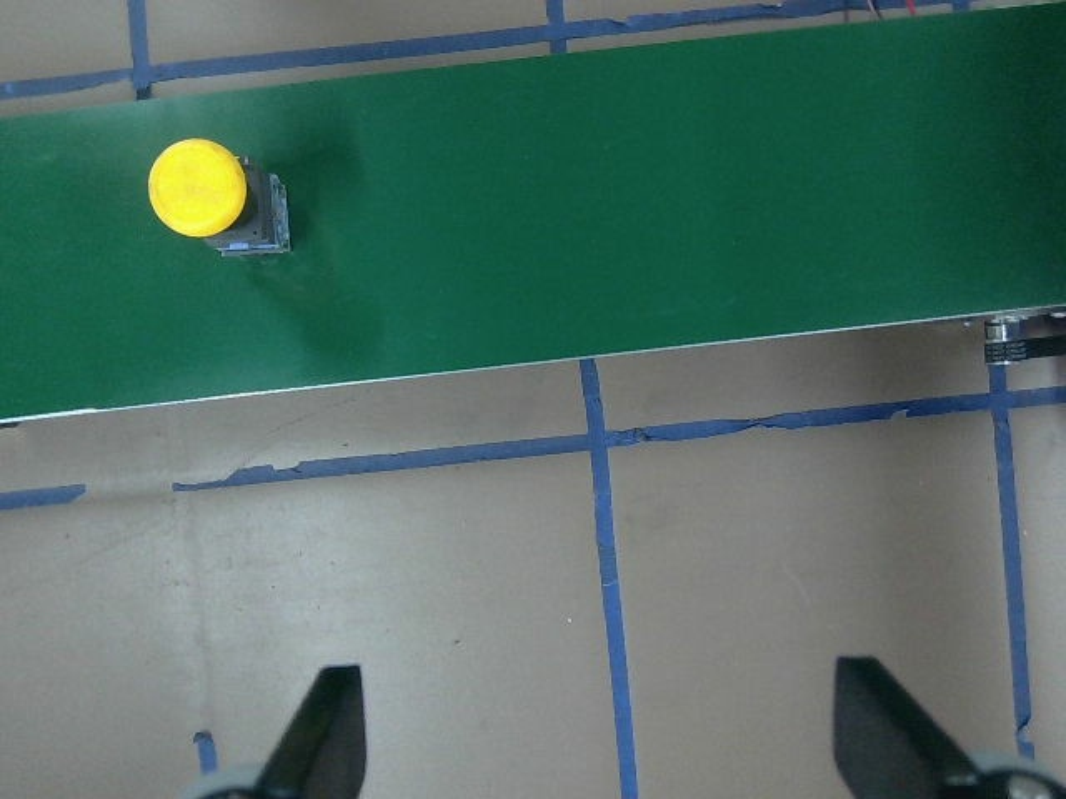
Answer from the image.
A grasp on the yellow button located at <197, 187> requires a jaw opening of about 40 millimeters.
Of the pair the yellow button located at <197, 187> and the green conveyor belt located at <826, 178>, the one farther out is the green conveyor belt.
